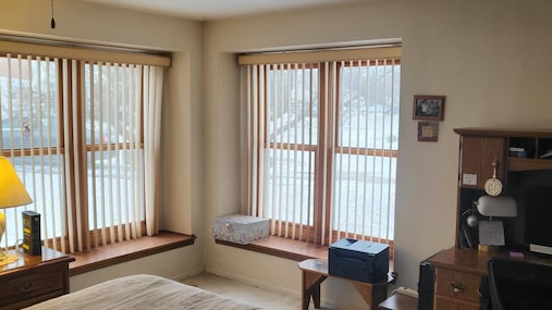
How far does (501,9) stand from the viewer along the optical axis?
335cm

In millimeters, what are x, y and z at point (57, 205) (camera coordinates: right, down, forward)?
(-1768, 406, 4292)

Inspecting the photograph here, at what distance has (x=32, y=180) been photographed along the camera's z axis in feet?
13.4

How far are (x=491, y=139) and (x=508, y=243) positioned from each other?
739mm

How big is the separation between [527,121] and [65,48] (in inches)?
134

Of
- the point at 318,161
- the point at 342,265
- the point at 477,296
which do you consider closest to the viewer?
the point at 477,296

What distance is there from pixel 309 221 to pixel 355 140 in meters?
0.87

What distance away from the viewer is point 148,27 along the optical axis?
4533 millimetres

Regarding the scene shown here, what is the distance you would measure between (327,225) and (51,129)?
240 cm

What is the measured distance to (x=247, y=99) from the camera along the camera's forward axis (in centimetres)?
505

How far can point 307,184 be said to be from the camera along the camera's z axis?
4.70 metres

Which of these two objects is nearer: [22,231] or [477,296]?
[477,296]

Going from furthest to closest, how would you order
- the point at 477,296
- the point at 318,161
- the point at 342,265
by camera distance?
the point at 318,161 > the point at 342,265 > the point at 477,296

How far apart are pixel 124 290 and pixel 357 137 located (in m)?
2.29

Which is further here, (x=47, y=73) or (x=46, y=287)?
(x=47, y=73)

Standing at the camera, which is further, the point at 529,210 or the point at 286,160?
the point at 286,160

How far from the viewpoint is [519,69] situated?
3.30m

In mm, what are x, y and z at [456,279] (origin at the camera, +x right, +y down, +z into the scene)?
(1036, 711, 2965)

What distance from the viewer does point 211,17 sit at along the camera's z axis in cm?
471

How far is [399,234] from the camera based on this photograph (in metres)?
3.90

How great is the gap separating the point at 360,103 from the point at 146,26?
193cm

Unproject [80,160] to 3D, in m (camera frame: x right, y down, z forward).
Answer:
(-1.62, 0.05, 4.39)

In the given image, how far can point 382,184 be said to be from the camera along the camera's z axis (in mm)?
4230
